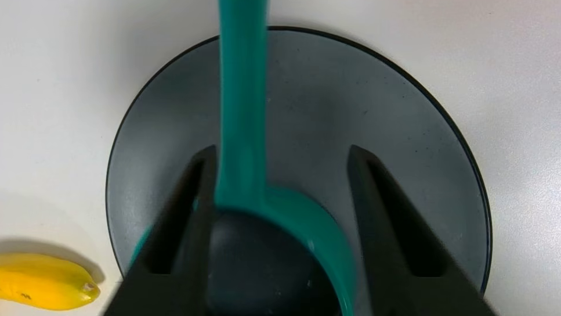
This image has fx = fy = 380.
**Question:** Does the camera see the point at (67, 279) from a shorter distance than the plate @ (395, 138)? True or false?
**Answer:** false

**Question:** Estimate depth: the point at (57, 68).
**Answer:** 27.7 centimeters

**Question:** whats closer to the camera the point at (183, 147) or the point at (473, 38)
**Answer:** the point at (473, 38)

**Question:** Is the point at (89, 3) nearer to the point the photo was taken from than the point at (461, 106)? True or false?
**Answer:** false

**Question:** Say the depth of the point at (288, 33).
**Answer:** 21.0 centimeters

**Question:** Find the real distance, not the image one, between the point at (461, 106) and the point at (57, 68).
**Answer:** 27.7 centimeters

**Question:** Taking depth into account, what's the distance between the point at (67, 279) and the plate @ (395, 138)?
**Answer:** 24.4 centimeters

